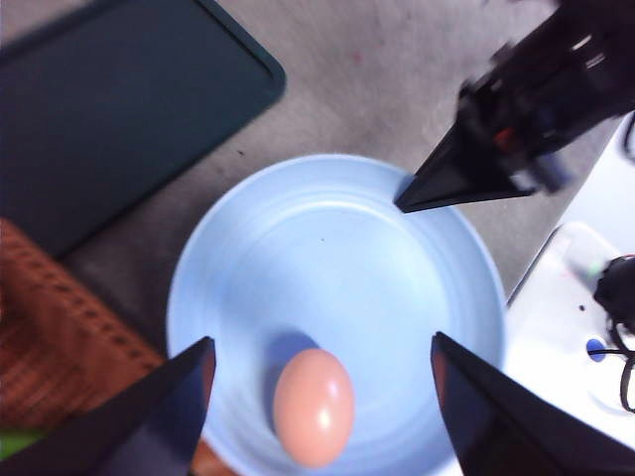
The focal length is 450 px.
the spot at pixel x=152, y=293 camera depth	321 mm
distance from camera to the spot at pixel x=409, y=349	299 mm
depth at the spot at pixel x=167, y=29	401 mm
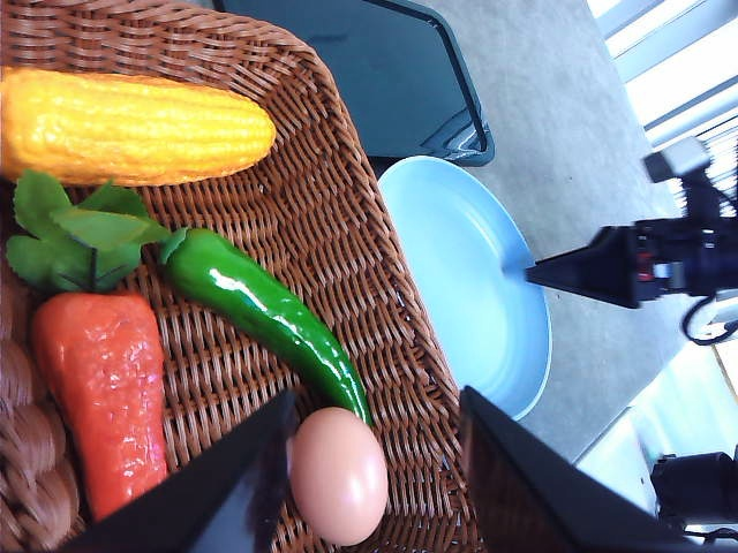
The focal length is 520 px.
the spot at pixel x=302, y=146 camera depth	296 mm
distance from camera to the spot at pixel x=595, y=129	762 mm
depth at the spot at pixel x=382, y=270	282 mm
